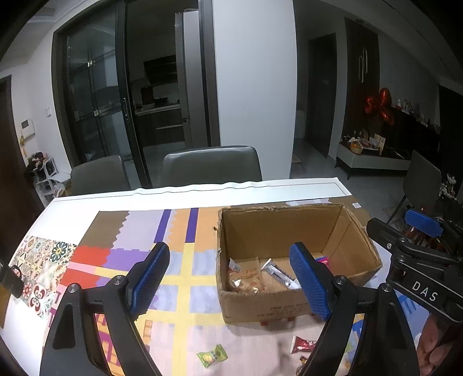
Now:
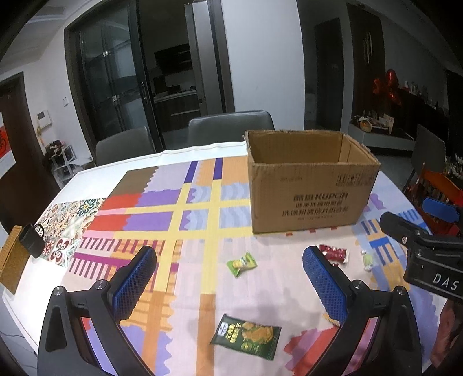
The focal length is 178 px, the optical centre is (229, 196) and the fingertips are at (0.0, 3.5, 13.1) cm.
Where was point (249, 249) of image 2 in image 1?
[220, 341]
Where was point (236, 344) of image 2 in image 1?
out of view
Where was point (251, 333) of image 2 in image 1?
out of view
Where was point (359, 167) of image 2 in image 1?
[357, 278]
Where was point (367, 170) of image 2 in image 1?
[365, 277]
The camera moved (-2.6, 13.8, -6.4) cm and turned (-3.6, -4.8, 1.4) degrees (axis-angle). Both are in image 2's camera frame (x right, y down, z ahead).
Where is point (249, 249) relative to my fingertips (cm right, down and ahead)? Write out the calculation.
Same point in image 1: (220, 341)
Lens distortion: too large to triangulate
Depth: about 31.3 cm
Right of the camera: about 3.7 cm
Down from the camera: about 9.7 cm
Offset = (right, down, depth) - fingertips = (3.7, 9.7, 31.3) - (0.0, 3.5, 13.1) = (3.7, 6.2, 18.2) cm
Between the fingers? no
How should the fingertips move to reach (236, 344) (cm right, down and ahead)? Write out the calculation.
Same point in image 1: out of view, so can't triangulate
Depth: about 17.7 cm
Right of the camera: about 1.0 cm
Down from the camera: about 19.8 cm
Offset = (right, down, depth) - fingertips = (1.0, 19.8, 17.7) - (0.0, 3.5, 13.1) = (1.0, 16.3, 4.6) cm
Between the fingers? no
